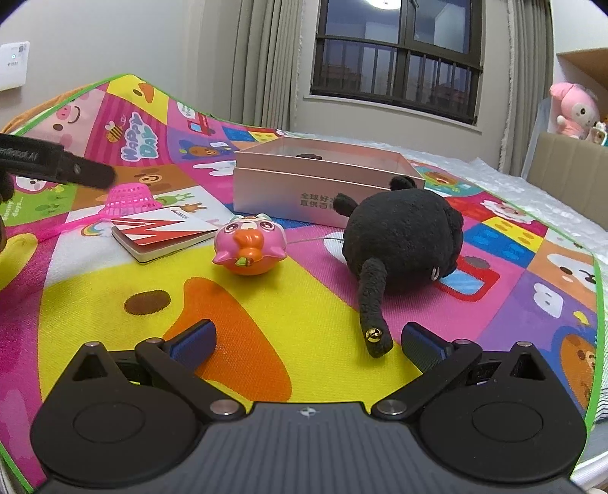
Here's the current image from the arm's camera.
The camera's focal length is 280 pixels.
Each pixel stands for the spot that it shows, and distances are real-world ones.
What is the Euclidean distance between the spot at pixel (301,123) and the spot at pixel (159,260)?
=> Best guess: 215.0 cm.
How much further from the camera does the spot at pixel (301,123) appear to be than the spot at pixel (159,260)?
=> Around 187.2 cm, I think.
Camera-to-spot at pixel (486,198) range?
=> 52.6 cm or so.
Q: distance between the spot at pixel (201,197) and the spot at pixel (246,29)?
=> Straight line: 220.0 cm.
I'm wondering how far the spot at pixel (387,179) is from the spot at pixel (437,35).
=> Looks like 240.1 cm.
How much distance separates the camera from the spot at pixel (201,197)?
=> Roughly 34.5 cm from the viewpoint.
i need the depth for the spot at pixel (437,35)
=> Roughly 160.7 cm.
